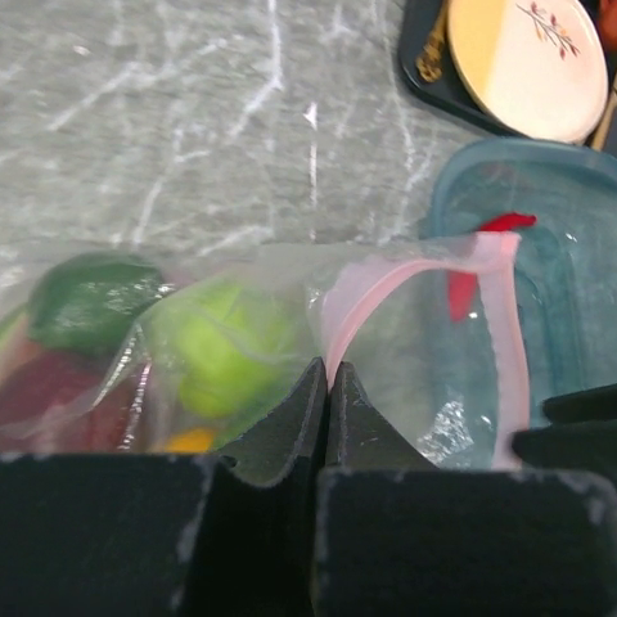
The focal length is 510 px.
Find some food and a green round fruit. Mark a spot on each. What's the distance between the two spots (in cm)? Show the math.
Food: pixel (41, 411), depth ≈ 30.4 cm
Green round fruit: pixel (88, 302), depth ≈ 32.9 cm
Offset in the image plane ≈ 6.9 cm
Depth offset = 32.9 - 30.4 = 2.5 cm
Distance = √(offset in the image plane² + depth offset²) = √(6.9² + 2.5²) = 7.3 cm
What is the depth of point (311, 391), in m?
0.11
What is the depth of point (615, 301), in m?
0.54
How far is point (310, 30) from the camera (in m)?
0.44
